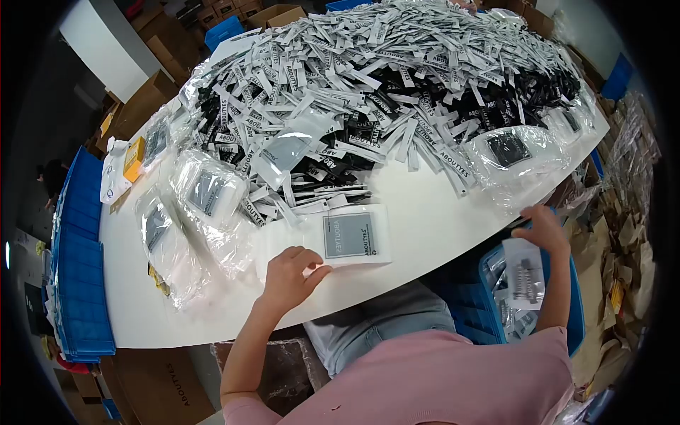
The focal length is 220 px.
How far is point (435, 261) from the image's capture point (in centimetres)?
40.7

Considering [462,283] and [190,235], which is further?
[462,283]

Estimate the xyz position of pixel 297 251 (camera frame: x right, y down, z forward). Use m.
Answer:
(-0.060, 0.062, 0.331)

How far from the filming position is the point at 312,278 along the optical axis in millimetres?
319

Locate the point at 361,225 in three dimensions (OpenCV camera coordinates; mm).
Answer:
(49, 28, 429)

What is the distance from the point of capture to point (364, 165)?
0.49 m

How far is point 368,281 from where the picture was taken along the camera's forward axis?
1.338ft

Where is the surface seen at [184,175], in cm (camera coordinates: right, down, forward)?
(-40.8, -9.8, 47.4)

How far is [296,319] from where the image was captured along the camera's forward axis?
0.41m

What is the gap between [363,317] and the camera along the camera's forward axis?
502 mm

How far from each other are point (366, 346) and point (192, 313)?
450mm

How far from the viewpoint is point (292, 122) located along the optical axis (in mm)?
481

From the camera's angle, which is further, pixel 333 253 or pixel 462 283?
pixel 462 283

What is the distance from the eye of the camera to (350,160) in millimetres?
460

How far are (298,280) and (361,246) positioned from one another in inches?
6.11

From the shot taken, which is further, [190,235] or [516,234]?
[190,235]

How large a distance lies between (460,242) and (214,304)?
59.5cm

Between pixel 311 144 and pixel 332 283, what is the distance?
0.29 m

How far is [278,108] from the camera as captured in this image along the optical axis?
0.51 meters

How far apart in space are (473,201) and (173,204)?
0.80 metres

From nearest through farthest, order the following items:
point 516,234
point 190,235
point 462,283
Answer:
1. point 516,234
2. point 190,235
3. point 462,283

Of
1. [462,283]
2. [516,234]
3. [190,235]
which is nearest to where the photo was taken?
[516,234]

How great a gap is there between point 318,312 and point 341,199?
0.769 ft
